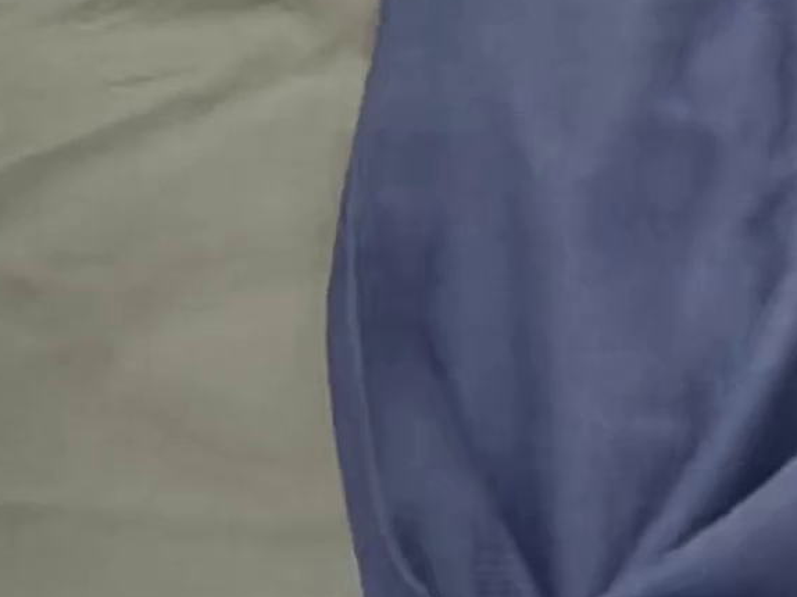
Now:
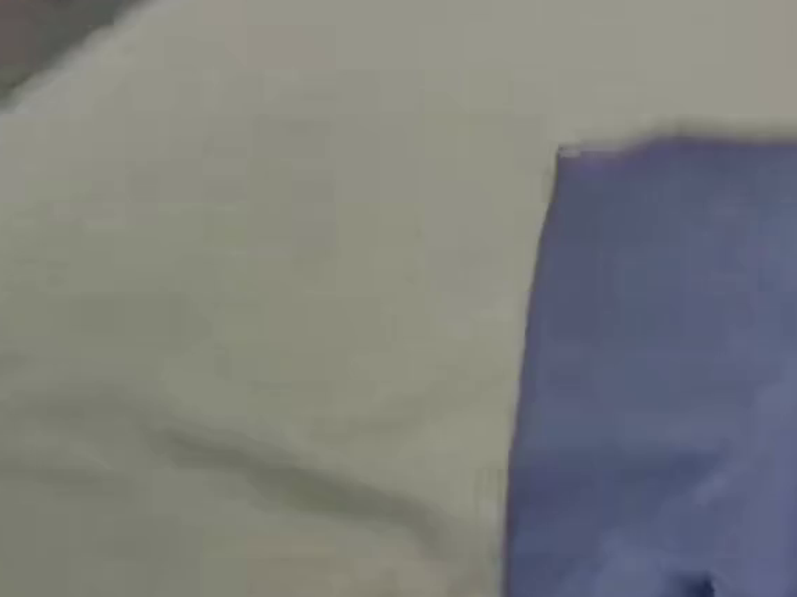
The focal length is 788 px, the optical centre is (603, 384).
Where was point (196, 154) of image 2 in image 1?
out of view
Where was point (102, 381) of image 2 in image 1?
out of view
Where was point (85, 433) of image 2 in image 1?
out of view
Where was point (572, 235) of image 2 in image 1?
out of view
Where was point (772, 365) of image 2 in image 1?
out of view
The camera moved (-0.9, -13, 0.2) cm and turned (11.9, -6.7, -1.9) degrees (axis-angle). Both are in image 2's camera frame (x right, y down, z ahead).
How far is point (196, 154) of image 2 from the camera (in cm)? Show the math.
Match in image 1: out of view, so can't triangulate
Depth: about 53.1 cm
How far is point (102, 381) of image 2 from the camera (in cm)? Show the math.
Match in image 1: out of view, so can't triangulate
Depth: about 36.1 cm
